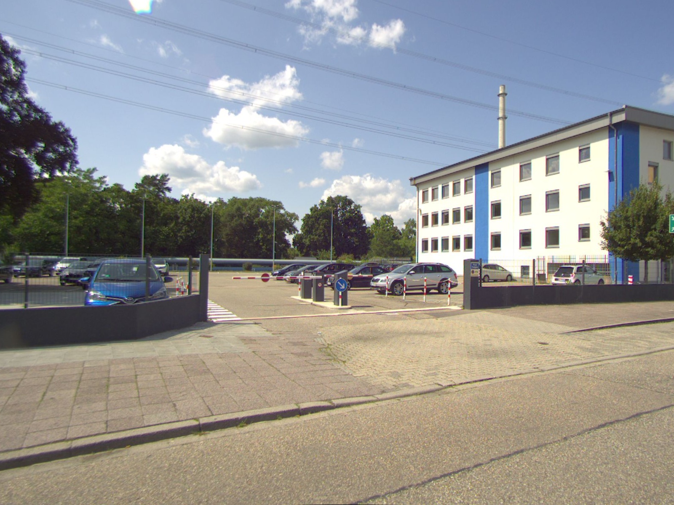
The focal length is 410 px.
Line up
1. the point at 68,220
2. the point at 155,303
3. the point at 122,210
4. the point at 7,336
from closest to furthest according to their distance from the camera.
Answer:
the point at 7,336 < the point at 155,303 < the point at 68,220 < the point at 122,210

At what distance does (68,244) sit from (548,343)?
246 ft

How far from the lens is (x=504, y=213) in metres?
39.7

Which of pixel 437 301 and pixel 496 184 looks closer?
pixel 437 301

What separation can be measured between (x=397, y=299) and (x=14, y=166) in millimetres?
18875

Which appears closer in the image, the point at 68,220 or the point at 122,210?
the point at 68,220

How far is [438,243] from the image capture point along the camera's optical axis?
161 ft

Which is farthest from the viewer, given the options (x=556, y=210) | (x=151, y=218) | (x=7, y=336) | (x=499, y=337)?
(x=151, y=218)

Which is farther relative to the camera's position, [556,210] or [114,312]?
[556,210]

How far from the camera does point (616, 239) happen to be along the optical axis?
2155cm

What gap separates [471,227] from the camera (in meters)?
43.8

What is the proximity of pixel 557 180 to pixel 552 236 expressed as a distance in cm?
494

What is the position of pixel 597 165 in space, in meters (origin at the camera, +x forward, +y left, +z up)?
(31.16, -19.88, 6.41)

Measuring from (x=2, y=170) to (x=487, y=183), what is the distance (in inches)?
1497

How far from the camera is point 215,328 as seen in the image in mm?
9144

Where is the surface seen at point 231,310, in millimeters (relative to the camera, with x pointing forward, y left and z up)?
(12648, 3185, -1697)

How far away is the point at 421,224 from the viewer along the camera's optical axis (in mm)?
52642

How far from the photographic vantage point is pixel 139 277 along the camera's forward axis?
7944 mm

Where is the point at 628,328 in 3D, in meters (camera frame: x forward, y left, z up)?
(10.40, -7.47, -1.87)

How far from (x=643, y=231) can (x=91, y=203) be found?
70729 mm

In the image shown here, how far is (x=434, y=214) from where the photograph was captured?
54374 mm

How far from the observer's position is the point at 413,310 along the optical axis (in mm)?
12907

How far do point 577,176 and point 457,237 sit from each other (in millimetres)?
14881
